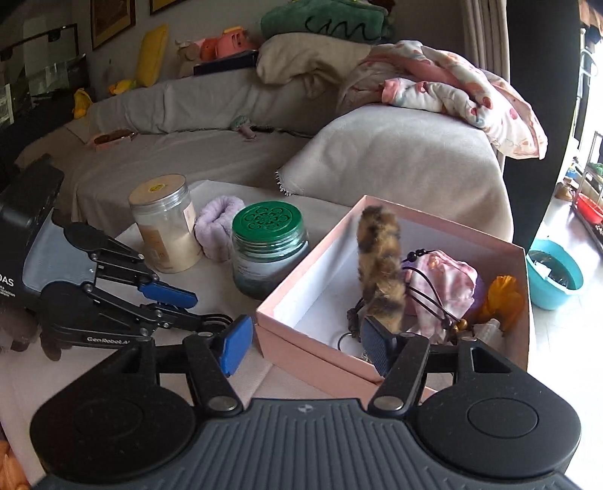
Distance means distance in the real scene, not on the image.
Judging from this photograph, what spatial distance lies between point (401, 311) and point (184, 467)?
213mm

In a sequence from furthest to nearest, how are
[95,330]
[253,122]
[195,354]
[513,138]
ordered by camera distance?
[253,122]
[513,138]
[95,330]
[195,354]

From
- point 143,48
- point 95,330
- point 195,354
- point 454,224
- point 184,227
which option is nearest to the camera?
point 195,354

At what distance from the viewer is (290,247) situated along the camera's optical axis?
0.805 feet

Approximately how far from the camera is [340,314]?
26.8cm

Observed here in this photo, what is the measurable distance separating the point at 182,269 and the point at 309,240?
164mm

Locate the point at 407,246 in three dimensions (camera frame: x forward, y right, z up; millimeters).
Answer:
(315, 119, 11)

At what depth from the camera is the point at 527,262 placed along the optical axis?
33.96 inches

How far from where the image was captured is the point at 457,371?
0.219ft

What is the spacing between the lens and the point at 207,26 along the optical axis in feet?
3.333

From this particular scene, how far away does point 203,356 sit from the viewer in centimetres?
7.6

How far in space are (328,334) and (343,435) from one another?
0.207m

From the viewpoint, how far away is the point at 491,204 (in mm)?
290

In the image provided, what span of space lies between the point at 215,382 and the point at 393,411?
4.4cm

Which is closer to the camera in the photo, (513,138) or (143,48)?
(513,138)

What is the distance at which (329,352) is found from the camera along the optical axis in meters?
0.170

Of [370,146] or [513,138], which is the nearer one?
[370,146]

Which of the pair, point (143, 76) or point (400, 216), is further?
point (143, 76)

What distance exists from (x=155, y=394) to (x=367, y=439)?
1.90 inches

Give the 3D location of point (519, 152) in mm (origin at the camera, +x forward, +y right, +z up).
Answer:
(417, 432, 208)

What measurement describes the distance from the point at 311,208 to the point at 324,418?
375mm

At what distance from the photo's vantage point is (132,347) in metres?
0.075

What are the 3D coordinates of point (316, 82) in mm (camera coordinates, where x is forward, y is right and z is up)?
(833, 38, 594)
